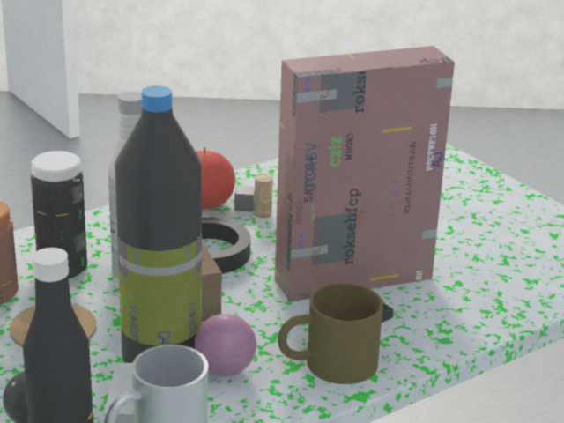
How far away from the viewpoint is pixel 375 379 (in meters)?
1.296

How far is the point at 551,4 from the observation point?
4.235m

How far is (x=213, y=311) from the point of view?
54.44 inches

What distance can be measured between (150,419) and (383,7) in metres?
3.280

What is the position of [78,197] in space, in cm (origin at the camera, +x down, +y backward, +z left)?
(-1.6, -141.6, 24.0)

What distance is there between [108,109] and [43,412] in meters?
3.265

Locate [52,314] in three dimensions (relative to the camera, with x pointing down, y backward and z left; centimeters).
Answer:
(9.1, -106.0, 20.3)

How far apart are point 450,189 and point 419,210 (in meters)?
0.286

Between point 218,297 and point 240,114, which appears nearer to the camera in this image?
point 218,297

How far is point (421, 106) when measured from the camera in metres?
1.362

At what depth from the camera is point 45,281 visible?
104.5 centimetres

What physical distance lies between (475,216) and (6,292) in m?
0.637

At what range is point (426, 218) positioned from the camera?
1.438 metres

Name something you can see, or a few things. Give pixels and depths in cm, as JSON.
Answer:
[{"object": "jar", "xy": [60, 207], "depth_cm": 140.5}, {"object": "cube", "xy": [244, 198], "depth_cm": 161.6}]

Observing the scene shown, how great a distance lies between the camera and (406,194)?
4.632 ft

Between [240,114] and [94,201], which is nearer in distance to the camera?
[94,201]

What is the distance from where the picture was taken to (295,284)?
1419 mm

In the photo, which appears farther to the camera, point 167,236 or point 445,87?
point 445,87
